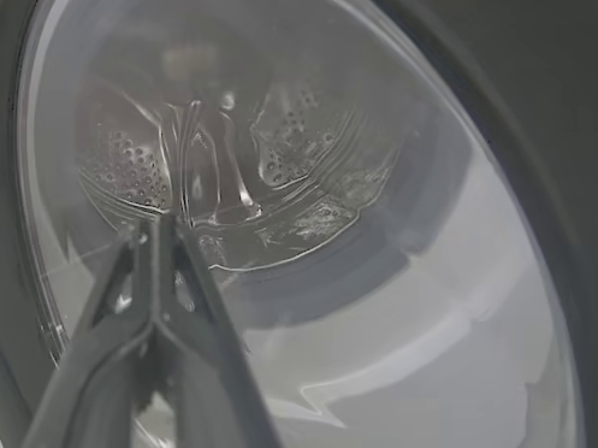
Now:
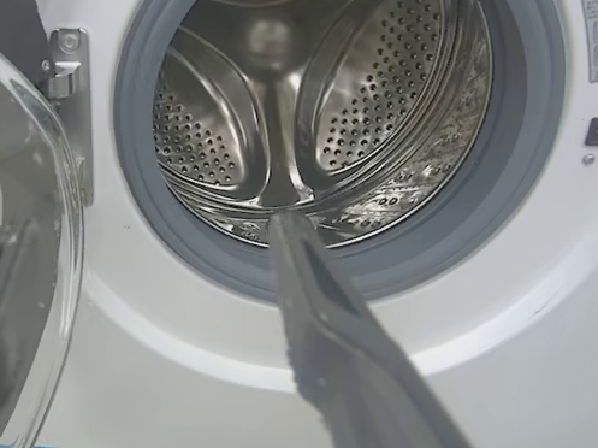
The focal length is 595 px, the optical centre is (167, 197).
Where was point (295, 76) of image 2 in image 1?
[230, 95]
